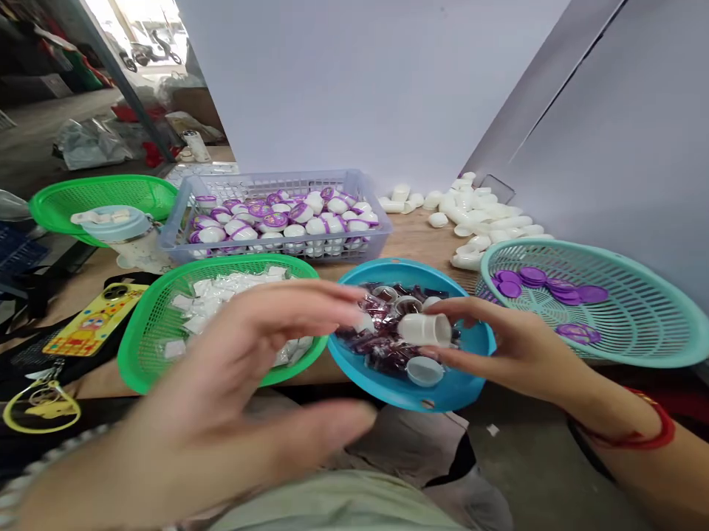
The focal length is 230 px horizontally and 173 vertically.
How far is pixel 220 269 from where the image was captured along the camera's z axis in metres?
0.397

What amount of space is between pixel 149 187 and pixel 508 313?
2.751ft

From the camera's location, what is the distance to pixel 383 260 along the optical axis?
421mm

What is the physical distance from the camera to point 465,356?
0.210 metres

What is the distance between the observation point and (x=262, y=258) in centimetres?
40.6

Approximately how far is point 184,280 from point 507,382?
0.451 metres

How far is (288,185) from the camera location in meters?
0.575

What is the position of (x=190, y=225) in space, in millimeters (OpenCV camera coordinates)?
(-354, -117, 460)

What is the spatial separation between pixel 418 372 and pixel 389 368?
0.041 metres

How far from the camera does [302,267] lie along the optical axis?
390mm

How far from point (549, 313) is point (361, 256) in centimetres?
39.3

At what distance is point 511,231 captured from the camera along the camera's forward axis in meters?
0.634

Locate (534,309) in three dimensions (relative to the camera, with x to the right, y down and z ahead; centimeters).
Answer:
(35.2, 11.5, 50.5)

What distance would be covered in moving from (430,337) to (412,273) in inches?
8.54

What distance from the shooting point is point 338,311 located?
0.082 meters

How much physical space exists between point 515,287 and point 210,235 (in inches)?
24.44

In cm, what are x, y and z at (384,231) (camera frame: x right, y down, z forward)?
(5.3, -8.6, 44.7)

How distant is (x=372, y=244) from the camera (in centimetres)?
49.2
